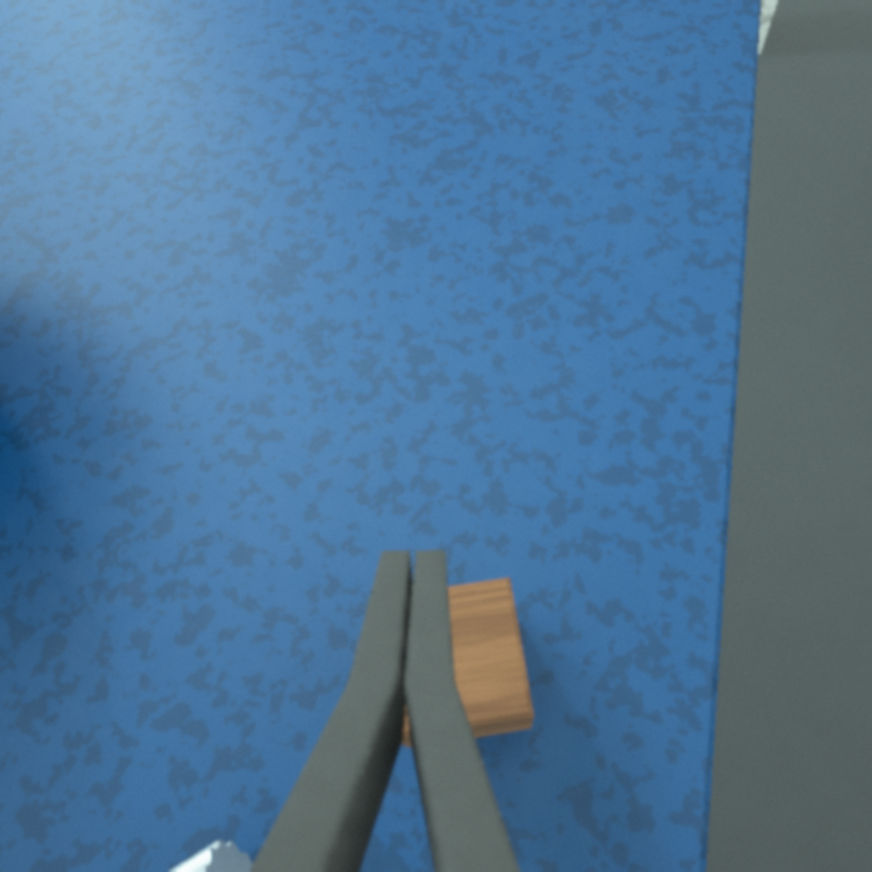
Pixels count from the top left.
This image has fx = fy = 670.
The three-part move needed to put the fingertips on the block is 1.4 centimeters to the right, 3.5 centimeters down and 1.1 centimeters forward.
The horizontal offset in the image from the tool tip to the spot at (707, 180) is 10.6 centimeters to the right.
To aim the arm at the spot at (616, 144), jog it 7.4 centimeters to the right and 4.8 centimeters up.
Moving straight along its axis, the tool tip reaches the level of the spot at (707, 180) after 18.4 centimeters.
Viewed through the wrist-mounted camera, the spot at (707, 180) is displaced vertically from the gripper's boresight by 3.8 centimeters up.
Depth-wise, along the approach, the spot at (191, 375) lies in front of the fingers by 11.9 centimeters.
